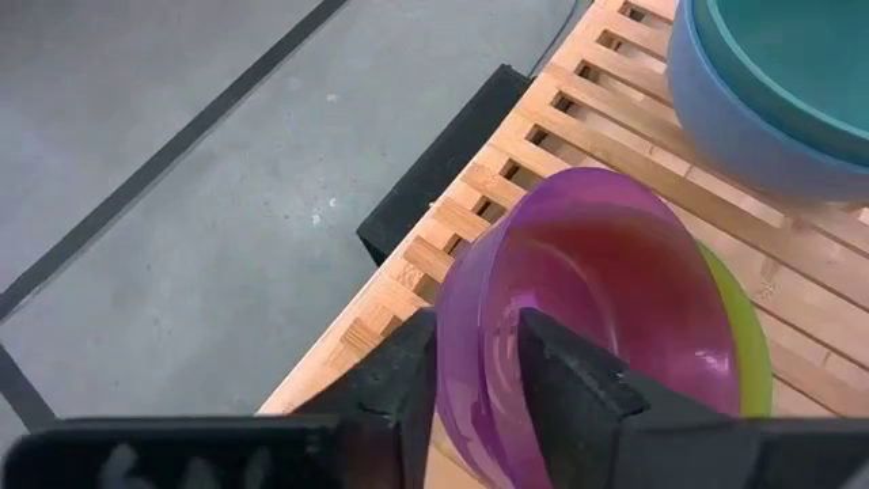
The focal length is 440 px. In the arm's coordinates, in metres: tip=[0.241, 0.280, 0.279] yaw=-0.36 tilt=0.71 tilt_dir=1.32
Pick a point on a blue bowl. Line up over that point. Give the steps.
Blue bowl: at (735, 116)
Where the gripper would land: (482, 369)
Offset right in the picture ≈ 0.102 m
Offset up in the picture ≈ 0.089 m
Picture right, in the arm's axes = (cos(yaw), sin(yaw)) = (cos(-0.36), sin(-0.36)) = (0.936, -0.352)
Picture up, in the arm's axes = (-sin(yaw), cos(yaw)) = (0.352, 0.936)
Move = offset right × picture right + offset up × picture up = 0.102 × (0.936, -0.352) + 0.089 × (0.352, 0.936) = (0.127, 0.047) m
Target = tip + move = (0.241, 0.280) + (0.127, 0.047) = (0.368, 0.327) m
Length of the move = √(0.127² + 0.047²) = 0.135 m
Lined up already (within 0.02 m)? 0.135 ≥ 0.02, so no
